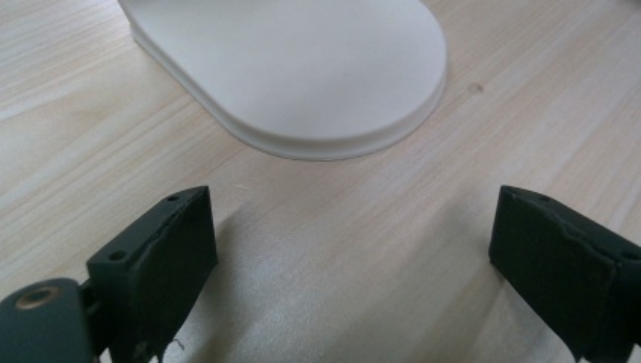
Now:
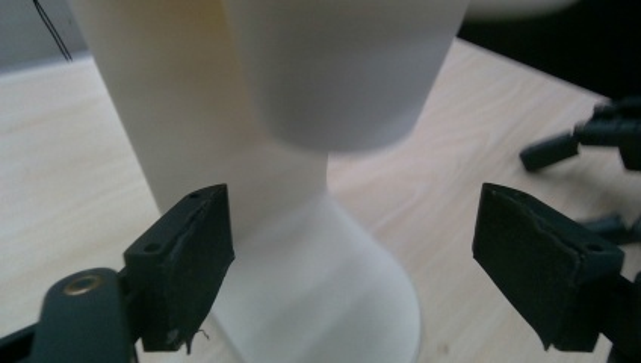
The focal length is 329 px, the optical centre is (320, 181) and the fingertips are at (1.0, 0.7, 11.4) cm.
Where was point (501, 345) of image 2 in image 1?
[551, 82]
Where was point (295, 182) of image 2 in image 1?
out of view
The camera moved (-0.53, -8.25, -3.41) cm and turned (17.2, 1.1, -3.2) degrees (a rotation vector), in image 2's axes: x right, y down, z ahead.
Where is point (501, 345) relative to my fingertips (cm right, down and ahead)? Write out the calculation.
Match in image 1: (551, 82)
Lens distortion: small
Without the rotation = (551, 82) rotated by (-17.2, -1.1, 3.2) degrees = (536, 196)
Parallax in y = 196 - 345 = -149 px
Pixels from centre = 196 - 181 = 15 px
Depth = (focal length * move down - pixels from centre * move ahead) / parallax = (329 * (-8.25) - 15 * (-3.41)) / (-149) = (-2714.25 - (-51.15)) / (-149) = -2663.1 / (-149) = 17.9 cm
Right of the camera = (x - centre x) * depth / focal length = (501 - 320) * 17.9 / 329 = 9.8 cm
Down from the camera = (y - centre y) * depth / focal length = (345 - 181) * 17.9 / 329 = 8.9 cm
Offset = (right, down, depth) - fingertips = (9.8, 8.9, 17.9) - (1.0, 0.7, 11.4) = (8.8, 8.2, 6.5) cm
Would closing now pinch that exact spot? no
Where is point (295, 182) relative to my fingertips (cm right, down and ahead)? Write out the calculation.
Match in image 1: out of view, so can't triangulate
Depth: about 22.0 cm
Right of the camera = (x - centre x) * depth / focal length = (295 - 320) * 22.0 / 329 = -1.7 cm
Down from the camera = (y - centre y) * depth / focal length = (182 - 181) * 22.0 / 329 = 0.1 cm
Offset = (right, down, depth) - fingertips = (-1.7, 0.1, 22.0) - (1.0, 0.7, 11.4) = (-2.7, -0.6, 10.6) cm
Would closing now pinch that exact spot? no
